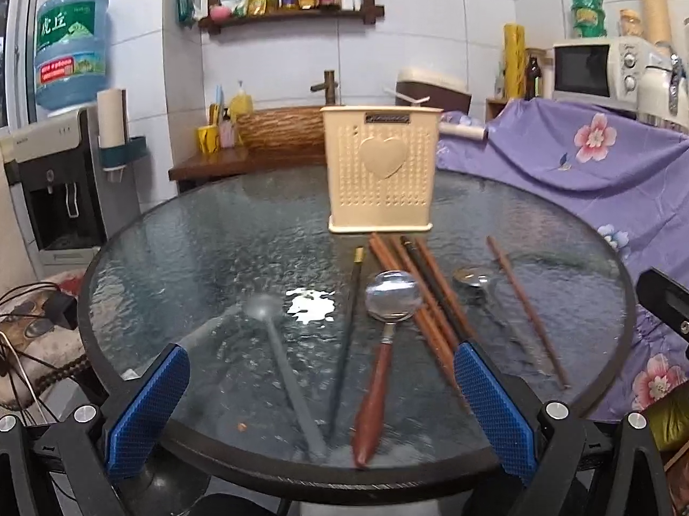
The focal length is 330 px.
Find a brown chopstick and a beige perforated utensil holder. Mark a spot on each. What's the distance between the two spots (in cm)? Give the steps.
Brown chopstick: pixel (498, 252), depth ~ 34.8 cm
Beige perforated utensil holder: pixel (382, 150), depth ~ 36.8 cm
Gap across the image ~ 18.1 cm
Depth gap = 36.8 - 34.8 = 2.0 cm
Distance = sqrt(gap across the image**2 + depth gap**2) = sqrt(18.1**2 + 2.0**2) = 18.2 cm
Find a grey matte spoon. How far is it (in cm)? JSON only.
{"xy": [262, 308], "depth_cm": 28.0}
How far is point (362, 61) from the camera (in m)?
1.23
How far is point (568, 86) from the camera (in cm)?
83.0
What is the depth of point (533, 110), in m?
0.95
